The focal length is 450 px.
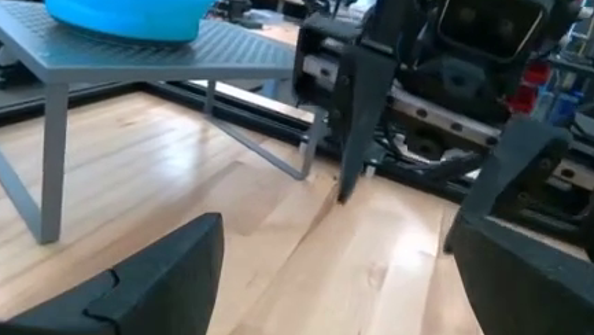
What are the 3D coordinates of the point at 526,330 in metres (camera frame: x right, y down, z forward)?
(0.041, 0.029, 0.078)

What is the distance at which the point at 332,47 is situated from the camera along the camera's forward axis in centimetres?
26.3

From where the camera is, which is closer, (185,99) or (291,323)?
(291,323)

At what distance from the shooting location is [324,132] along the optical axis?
26.91 inches

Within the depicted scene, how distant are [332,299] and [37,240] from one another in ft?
0.837

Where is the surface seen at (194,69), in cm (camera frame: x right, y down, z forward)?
(-9.1, -8.7, 39.4)

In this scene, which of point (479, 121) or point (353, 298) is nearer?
point (479, 121)

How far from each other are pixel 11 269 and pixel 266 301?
19.9 cm

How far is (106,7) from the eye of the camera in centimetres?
36.8

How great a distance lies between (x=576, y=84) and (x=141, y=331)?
418.4cm

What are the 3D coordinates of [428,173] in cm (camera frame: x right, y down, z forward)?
(19.3, 0.9, 64.9)

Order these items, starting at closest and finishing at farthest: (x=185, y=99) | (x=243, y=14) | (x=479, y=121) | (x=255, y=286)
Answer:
(x=479, y=121), (x=255, y=286), (x=185, y=99), (x=243, y=14)

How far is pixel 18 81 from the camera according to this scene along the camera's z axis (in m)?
2.798

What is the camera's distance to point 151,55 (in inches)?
15.69

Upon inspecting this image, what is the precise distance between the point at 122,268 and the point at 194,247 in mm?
14

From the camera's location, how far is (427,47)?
0.242m

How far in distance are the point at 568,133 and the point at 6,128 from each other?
58.4 cm

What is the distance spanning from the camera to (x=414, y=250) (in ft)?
1.634

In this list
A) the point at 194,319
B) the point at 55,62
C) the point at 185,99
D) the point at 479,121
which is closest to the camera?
the point at 194,319

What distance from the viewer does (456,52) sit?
237 millimetres

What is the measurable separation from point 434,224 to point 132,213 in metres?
0.362

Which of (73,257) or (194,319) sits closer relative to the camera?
(194,319)

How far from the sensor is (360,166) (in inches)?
8.28
